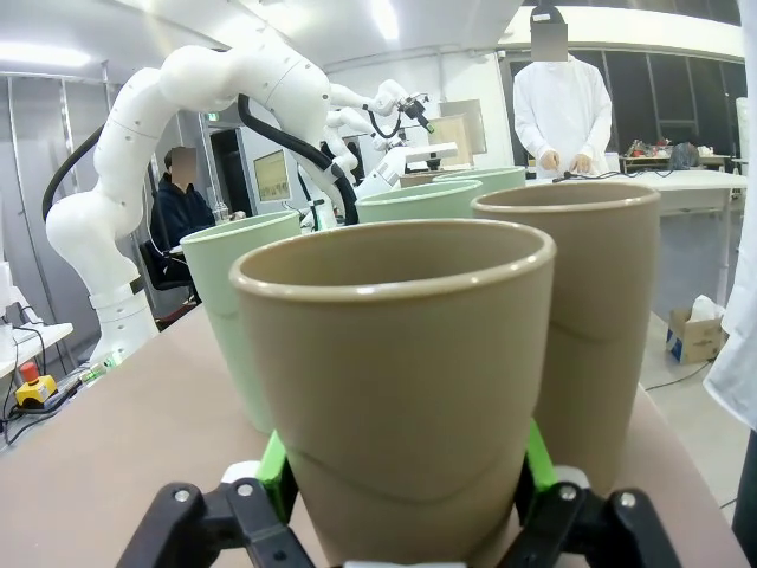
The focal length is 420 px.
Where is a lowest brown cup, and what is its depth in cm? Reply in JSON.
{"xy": [398, 334], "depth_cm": 6.7}
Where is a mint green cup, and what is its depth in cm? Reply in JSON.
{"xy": [211, 249], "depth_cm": 25.6}
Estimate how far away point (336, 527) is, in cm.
9.5
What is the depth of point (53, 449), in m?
0.33
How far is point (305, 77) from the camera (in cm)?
59.9
